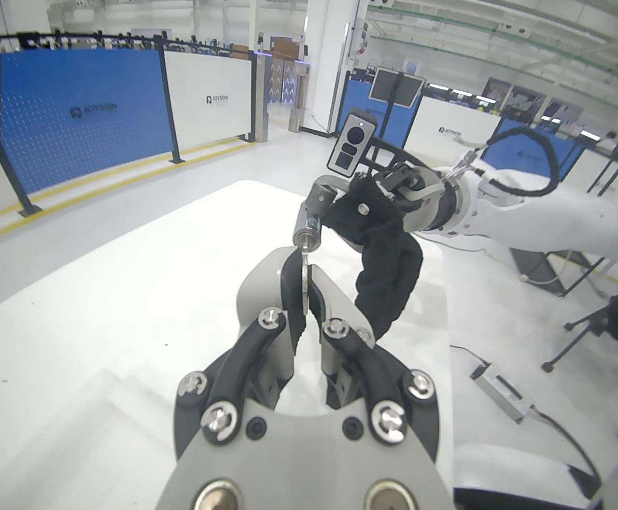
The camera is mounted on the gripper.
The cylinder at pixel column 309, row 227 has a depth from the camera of 137 mm.
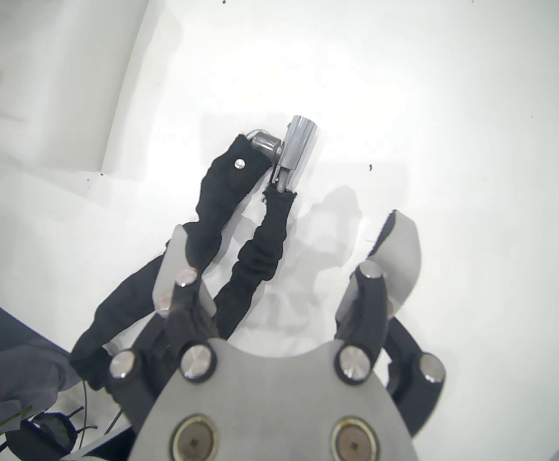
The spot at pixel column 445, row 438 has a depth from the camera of 175 mm.
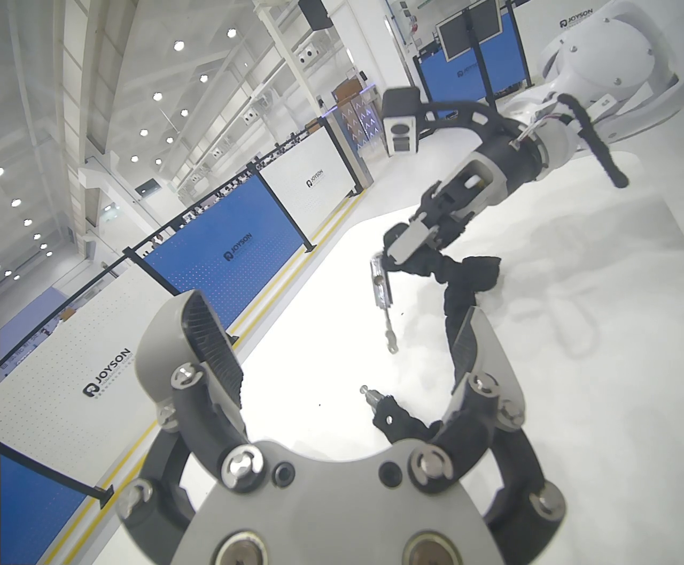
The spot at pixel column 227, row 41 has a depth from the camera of 4316 mm.
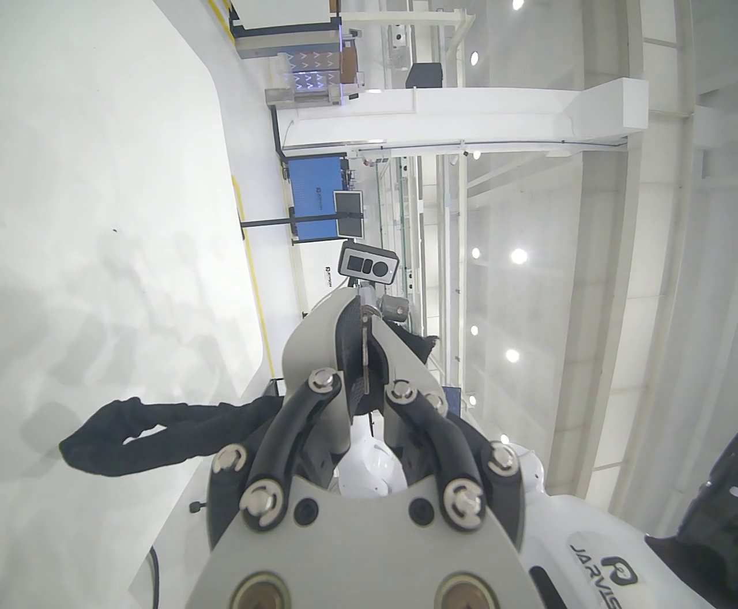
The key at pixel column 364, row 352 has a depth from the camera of 120 mm.
